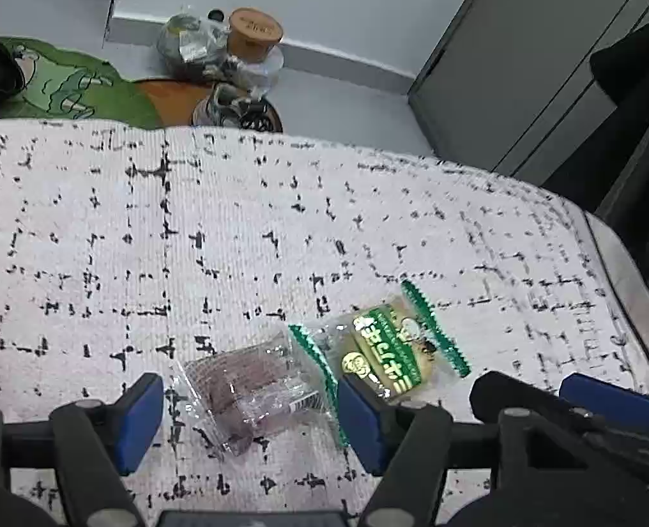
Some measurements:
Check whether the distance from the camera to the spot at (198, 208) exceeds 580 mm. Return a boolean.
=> false
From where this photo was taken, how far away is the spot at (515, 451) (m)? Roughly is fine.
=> It's roughly 0.08 m from the lens.
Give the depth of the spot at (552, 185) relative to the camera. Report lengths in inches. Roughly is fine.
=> Its depth is about 25 in.
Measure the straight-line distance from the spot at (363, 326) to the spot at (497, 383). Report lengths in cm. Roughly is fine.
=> ~9 cm
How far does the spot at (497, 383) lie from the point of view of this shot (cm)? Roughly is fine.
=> It's roughly 15 cm from the lens.
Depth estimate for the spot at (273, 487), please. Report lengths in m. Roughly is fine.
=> Close to 0.19 m.
